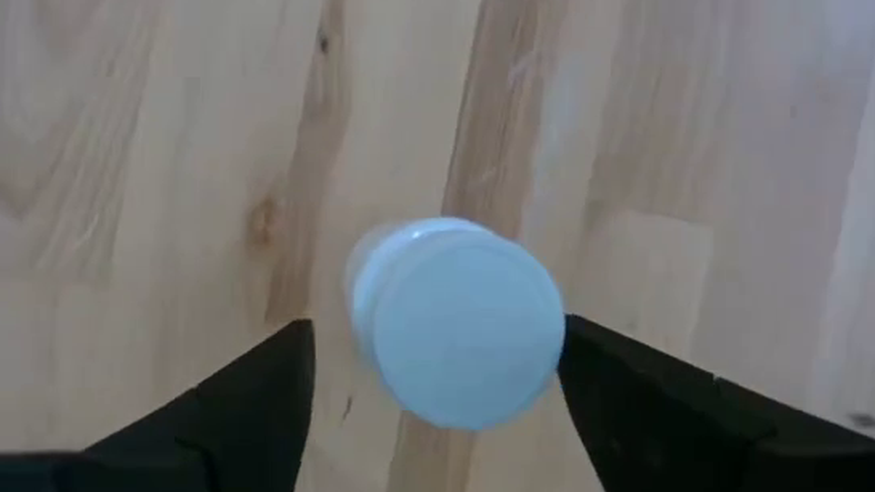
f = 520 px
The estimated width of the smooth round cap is 1.3 inches.
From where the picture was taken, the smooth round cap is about 3.5 inches away.
